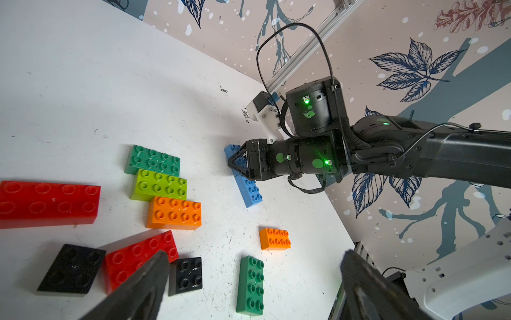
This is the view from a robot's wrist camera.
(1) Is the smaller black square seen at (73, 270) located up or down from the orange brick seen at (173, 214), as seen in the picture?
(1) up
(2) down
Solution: 2
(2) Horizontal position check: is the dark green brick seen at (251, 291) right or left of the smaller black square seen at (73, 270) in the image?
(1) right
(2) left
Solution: 1
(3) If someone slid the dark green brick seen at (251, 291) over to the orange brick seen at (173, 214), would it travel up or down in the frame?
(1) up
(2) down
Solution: 1
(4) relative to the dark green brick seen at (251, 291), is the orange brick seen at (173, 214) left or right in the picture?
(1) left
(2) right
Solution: 1
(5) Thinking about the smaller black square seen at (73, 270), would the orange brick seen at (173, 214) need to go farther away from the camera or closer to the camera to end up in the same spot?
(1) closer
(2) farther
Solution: 1
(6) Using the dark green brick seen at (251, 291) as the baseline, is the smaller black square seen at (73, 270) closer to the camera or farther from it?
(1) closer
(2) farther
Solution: 1
